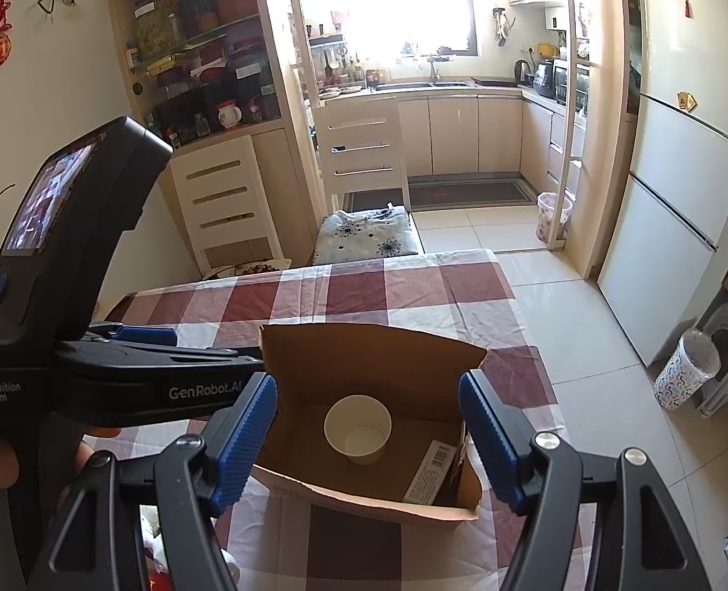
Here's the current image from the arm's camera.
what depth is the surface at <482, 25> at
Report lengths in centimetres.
197.6 cm
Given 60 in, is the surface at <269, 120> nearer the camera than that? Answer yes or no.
yes
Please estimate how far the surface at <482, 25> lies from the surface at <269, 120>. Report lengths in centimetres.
233.9 cm
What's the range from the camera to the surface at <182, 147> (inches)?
43.2 in
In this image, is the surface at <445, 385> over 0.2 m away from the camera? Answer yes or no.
yes
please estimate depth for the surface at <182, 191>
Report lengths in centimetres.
109.8 cm
